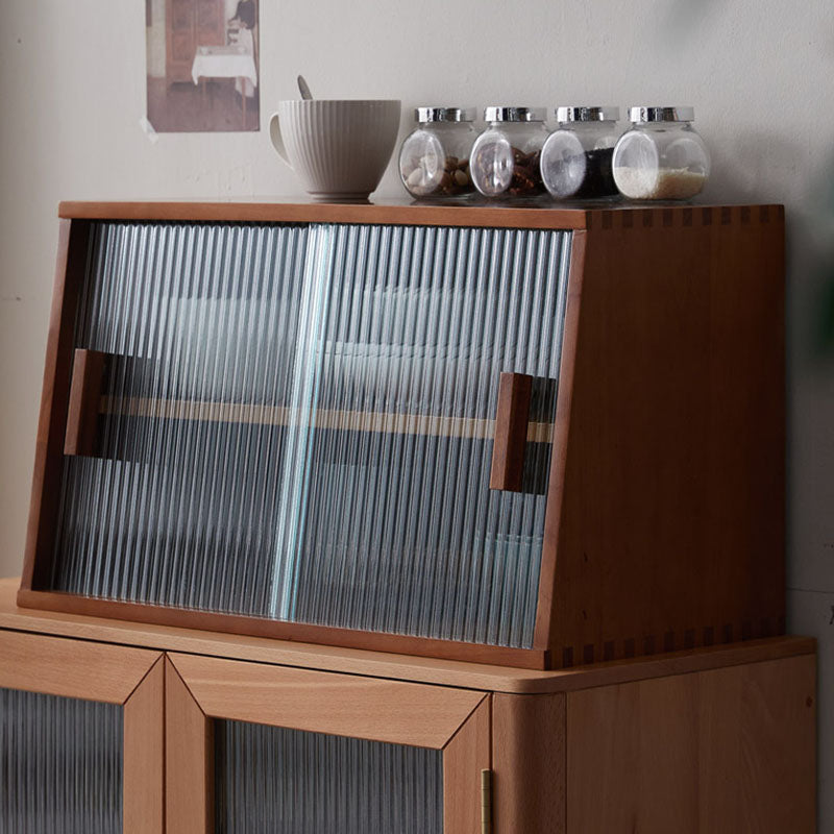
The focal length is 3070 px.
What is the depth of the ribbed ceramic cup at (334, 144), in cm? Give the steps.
Endpoints: (268, 128), (400, 128)
Real span ~ 12.5 cm
Span in pixels = 400 - 268 = 132 px
Distance from the camera = focal length * real span / span in pixels = 3070 * 12.5 / 132 = 290.7 cm
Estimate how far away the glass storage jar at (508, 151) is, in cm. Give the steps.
Endpoints: (508, 106), (508, 196)
Real span ~ 8.4 cm
Span in pixels = 196 - 106 = 90 px
Distance from the camera = focal length * real span / span in pixels = 3070 * 8.4 / 90 = 286.5 cm
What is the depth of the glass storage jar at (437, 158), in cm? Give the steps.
Endpoints: (436, 106), (436, 196)
Real span ~ 8.5 cm
Span in pixels = 196 - 106 = 90 px
Distance from the camera = focal length * real span / span in pixels = 3070 * 8.5 / 90 = 289.9 cm
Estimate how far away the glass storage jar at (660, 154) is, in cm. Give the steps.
Endpoints: (612, 157), (709, 157)
Real span ~ 8.8 cm
Span in pixels = 709 - 612 = 97 px
Distance from the camera = focal length * real span / span in pixels = 3070 * 8.8 / 97 = 278.5 cm
